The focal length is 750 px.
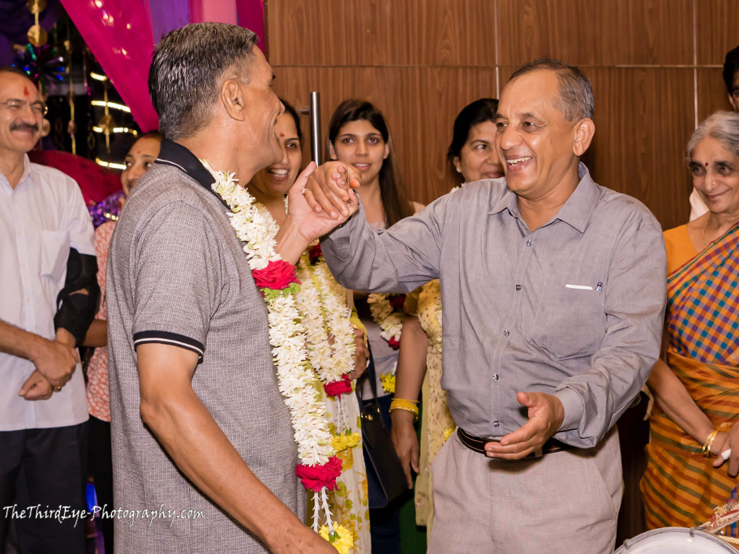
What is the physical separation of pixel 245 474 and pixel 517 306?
86cm

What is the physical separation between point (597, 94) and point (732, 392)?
82.6 inches

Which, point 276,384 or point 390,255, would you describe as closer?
point 276,384

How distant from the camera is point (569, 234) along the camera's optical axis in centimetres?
190

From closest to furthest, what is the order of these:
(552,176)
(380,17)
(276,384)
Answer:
(276,384)
(552,176)
(380,17)

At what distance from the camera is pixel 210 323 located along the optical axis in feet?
4.92

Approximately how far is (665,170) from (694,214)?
1106 millimetres

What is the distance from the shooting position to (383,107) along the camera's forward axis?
3.87 meters

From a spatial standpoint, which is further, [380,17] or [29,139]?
[380,17]

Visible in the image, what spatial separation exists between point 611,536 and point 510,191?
3.05 ft

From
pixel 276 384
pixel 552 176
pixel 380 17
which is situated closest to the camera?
pixel 276 384

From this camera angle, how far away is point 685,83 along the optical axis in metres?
4.33

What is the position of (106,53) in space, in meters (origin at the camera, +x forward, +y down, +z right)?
(3.47, -1.03, -1.21)

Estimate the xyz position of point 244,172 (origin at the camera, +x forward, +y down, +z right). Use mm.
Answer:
(1757, -245, -292)

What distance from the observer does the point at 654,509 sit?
276cm

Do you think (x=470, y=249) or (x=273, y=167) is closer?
(x=470, y=249)

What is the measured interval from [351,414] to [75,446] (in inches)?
47.3

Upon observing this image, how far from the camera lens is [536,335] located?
184cm

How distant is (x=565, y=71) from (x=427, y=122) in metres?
2.00

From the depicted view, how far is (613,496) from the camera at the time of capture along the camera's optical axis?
1906mm

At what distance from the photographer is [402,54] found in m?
3.88

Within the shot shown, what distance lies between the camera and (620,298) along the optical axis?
1.76 metres

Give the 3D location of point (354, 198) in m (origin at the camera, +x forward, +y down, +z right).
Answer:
(1.81, -0.19, -0.04)
